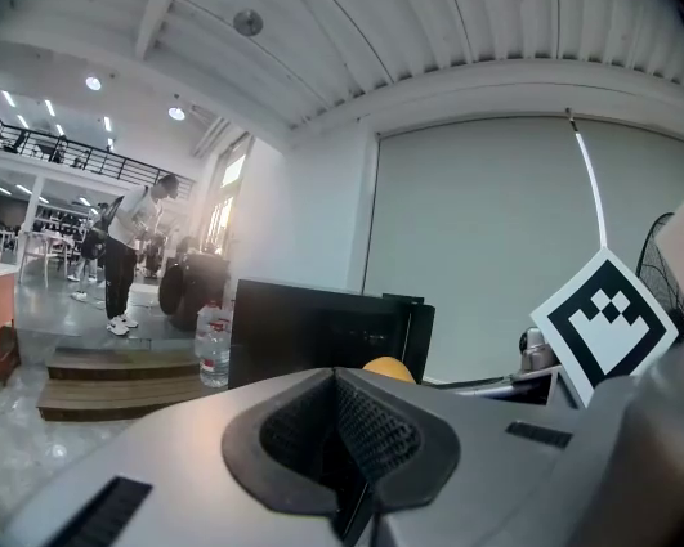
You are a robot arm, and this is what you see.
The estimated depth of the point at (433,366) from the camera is 1368 mm.
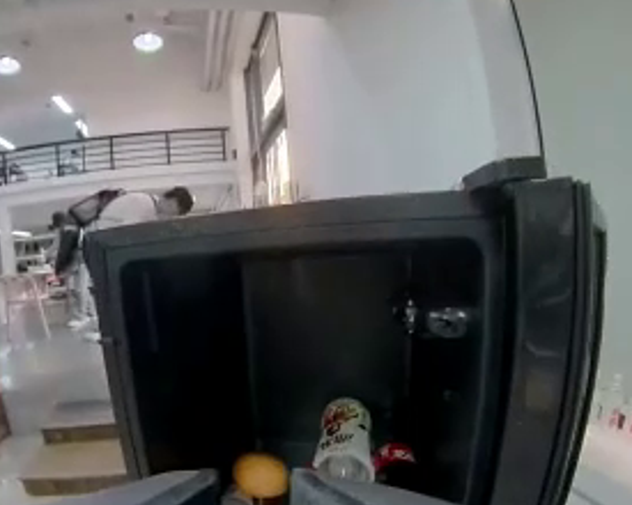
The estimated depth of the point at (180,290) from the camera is 433 mm.
